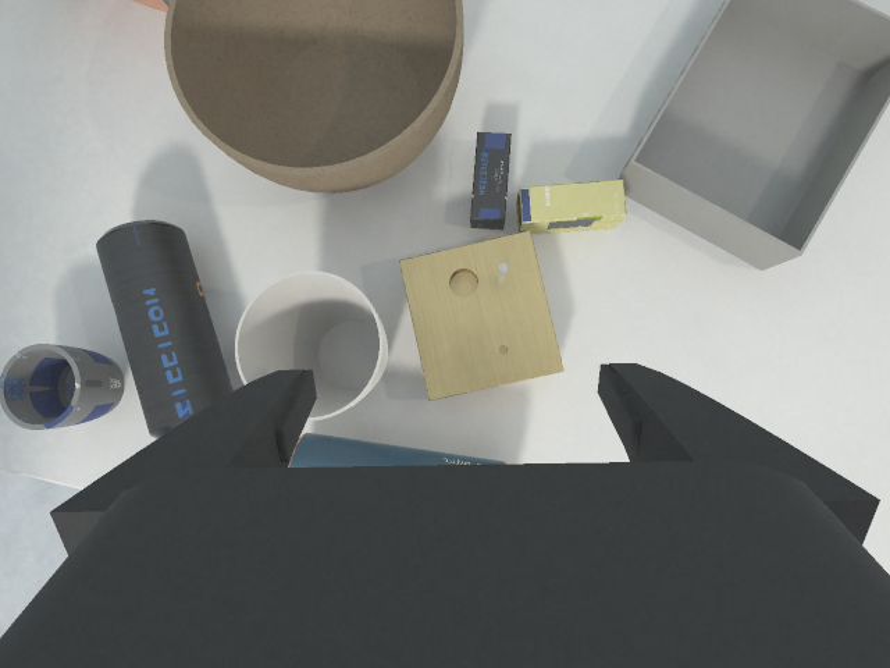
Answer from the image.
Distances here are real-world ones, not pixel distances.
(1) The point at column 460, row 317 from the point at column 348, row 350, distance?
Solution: 86 mm
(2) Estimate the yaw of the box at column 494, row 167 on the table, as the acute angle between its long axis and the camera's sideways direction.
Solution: 85°
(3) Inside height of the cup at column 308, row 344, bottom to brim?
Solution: 94 mm
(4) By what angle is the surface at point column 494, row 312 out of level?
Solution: 0°
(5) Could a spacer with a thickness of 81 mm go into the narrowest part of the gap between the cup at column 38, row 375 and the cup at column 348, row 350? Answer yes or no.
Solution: Yes
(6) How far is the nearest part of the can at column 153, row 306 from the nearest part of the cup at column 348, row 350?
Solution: 47 mm
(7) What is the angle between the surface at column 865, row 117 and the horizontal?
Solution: 90°
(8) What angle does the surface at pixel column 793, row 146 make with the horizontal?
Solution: 0°
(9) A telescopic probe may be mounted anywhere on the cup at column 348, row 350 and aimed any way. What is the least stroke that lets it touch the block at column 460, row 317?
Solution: 18 mm
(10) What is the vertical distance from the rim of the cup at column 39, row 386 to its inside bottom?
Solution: 44 mm
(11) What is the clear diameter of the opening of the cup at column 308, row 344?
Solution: 73 mm
